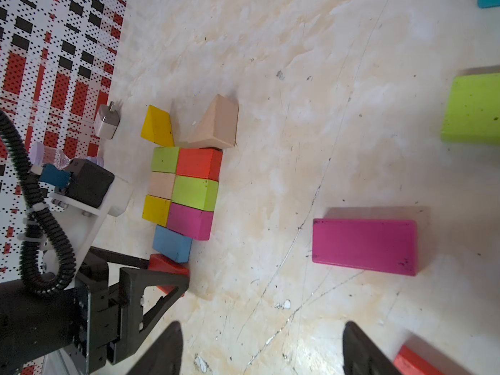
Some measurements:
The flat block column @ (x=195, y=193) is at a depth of 25.6 centimetres.
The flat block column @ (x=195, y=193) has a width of 3.0 centimetres.
